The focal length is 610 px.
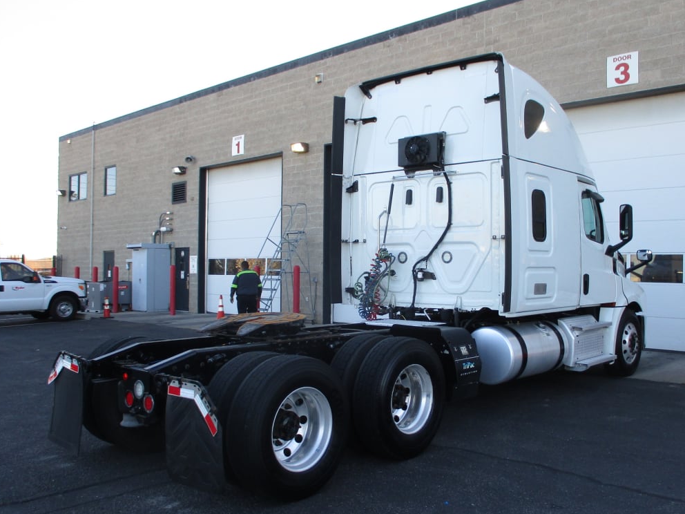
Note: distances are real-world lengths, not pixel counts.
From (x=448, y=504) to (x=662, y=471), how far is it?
1.89 metres

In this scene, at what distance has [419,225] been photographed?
6.93 metres

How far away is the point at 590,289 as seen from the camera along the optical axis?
7.69 meters

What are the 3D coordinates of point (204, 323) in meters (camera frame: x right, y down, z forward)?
(-3.59, 1.74, 16.13)

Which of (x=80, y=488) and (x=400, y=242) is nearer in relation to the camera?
(x=80, y=488)

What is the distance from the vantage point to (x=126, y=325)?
1646cm

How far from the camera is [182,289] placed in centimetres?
2046

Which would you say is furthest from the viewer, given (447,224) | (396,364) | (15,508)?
(447,224)

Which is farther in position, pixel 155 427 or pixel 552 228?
pixel 552 228

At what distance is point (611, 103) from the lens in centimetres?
1162

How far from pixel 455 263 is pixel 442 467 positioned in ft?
8.06

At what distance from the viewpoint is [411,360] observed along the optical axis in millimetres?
5041

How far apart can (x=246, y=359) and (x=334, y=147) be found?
12.5 ft

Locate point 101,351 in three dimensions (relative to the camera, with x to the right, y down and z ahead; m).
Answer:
(-2.00, 0.79, 5.16)

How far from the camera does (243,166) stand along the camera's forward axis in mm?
18835

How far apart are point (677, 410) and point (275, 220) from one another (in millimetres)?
12478

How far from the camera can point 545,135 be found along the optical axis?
6.96m

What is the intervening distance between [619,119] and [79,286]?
14694mm

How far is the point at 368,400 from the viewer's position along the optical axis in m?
4.72

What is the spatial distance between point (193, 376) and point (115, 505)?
98cm

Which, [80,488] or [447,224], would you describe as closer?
[80,488]

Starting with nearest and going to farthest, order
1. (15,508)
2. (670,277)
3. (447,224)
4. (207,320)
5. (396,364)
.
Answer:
1. (15,508)
2. (396,364)
3. (447,224)
4. (670,277)
5. (207,320)

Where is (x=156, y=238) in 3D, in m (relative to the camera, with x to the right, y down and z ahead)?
(-6.44, -0.63, 21.48)
